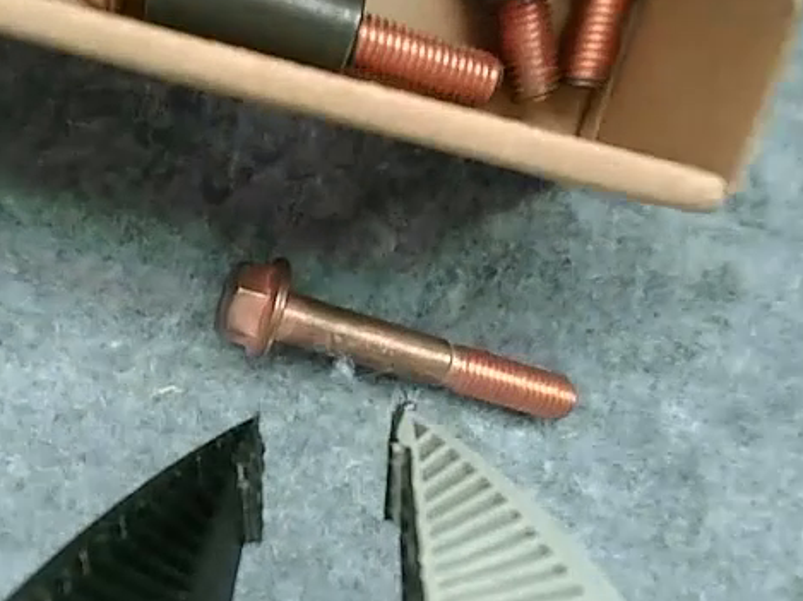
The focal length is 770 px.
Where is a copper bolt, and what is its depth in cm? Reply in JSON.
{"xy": [261, 312], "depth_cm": 13.9}
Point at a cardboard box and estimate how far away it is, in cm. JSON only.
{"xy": [665, 136], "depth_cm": 12.2}
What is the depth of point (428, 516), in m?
0.10
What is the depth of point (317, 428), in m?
0.16
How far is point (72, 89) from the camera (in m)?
0.14
